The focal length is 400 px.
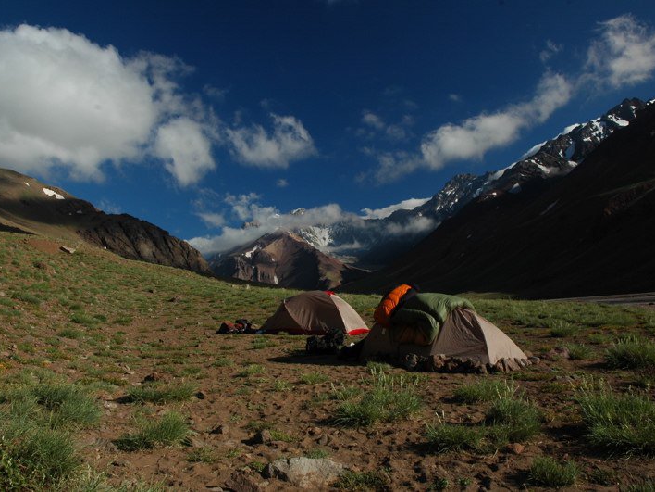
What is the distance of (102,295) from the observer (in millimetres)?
25447

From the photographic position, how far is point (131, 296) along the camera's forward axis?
2762cm

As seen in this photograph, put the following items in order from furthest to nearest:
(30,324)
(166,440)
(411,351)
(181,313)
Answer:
(181,313)
(30,324)
(411,351)
(166,440)

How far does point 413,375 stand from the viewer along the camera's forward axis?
1076cm

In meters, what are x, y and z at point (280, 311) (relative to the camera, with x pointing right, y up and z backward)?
(-2.40, -3.39, -20.59)

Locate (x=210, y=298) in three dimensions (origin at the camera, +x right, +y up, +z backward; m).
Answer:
(-9.24, -4.20, -31.56)

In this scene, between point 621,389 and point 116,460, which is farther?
point 621,389

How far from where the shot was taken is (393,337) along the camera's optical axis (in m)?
12.6

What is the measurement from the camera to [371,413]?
7261mm

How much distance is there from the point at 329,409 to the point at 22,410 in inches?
205

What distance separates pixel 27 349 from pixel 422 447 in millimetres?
11068

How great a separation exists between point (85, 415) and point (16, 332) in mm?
8917

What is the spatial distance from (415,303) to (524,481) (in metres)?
7.30

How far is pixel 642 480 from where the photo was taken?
491 centimetres

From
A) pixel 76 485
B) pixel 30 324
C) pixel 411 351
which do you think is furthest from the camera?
pixel 30 324

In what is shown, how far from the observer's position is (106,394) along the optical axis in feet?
28.4

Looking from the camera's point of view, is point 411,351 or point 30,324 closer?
point 411,351

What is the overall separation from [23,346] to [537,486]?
1288 cm

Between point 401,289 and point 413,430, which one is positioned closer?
point 413,430

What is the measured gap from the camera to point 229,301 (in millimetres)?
30267

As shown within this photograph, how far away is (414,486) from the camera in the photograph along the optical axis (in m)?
5.08

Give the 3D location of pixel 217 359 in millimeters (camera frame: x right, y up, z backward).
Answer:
(-3740, -3893, -13630)

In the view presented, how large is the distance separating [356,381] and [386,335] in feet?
8.70
